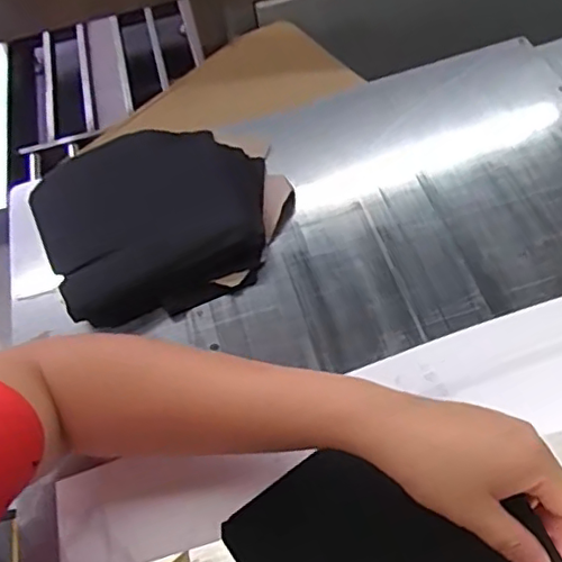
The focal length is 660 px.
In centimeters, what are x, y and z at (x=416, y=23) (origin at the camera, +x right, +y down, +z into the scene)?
(20.6, -38.9, 102.9)

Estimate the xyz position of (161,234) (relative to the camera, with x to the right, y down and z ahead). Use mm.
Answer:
(-97, -37, 544)

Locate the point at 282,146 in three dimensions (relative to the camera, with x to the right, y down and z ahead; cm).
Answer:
(0.2, -11.9, 59.9)

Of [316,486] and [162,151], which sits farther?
[162,151]

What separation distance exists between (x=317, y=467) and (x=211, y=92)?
646 mm

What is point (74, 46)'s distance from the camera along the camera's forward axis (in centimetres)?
202.4

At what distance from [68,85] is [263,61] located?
145.2 centimetres

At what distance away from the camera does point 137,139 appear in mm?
609

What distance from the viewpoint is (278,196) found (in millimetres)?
546

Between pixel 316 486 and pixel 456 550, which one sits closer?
pixel 456 550

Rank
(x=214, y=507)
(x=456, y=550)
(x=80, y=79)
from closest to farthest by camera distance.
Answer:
(x=456, y=550) → (x=214, y=507) → (x=80, y=79)

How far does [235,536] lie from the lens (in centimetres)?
39.3

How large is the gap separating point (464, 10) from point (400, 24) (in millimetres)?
104

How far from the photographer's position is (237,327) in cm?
49.3

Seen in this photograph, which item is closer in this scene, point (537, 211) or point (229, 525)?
point (229, 525)

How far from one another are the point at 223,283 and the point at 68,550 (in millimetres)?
219

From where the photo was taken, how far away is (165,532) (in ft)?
1.289

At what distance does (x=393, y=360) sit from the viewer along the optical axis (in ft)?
1.480

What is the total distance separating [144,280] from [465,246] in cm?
24.7

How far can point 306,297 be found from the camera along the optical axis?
0.501 metres

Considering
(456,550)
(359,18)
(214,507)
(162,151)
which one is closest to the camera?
(456,550)

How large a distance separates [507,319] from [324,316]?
0.130 metres

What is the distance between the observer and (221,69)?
908mm
